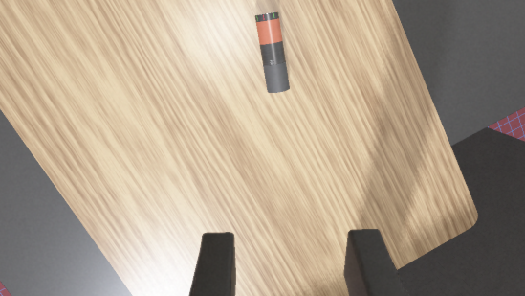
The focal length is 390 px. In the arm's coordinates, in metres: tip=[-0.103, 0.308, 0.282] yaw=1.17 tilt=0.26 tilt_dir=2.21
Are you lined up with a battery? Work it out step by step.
Battery: at (273, 52)
Spot straight below the gripper: (230, 96)
Offset right in the image ≈ 0.038 m
Offset up in the image ≈ 0.042 m
Image right, in the arm's axes = (cos(yaw), sin(yaw)) = (cos(1.17), sin(1.17)) = (0.390, 0.921)
Image up, in the arm's axes = (-sin(yaw), cos(yaw)) = (-0.921, 0.390)
Move = offset right * image right + offset up * image up = 0.038 * (0.390, 0.921) + 0.042 * (-0.921, 0.390) = (-0.024, 0.051) m
Goal = tip + move = (-0.103, 0.308) + (-0.024, 0.051) = (-0.127, 0.359) m
Distance to move = sqrt((-0.024)^2 + 0.051^2) = 0.056 m
Lined up (within 0.02 m)? 0.056 >= 0.02, so no
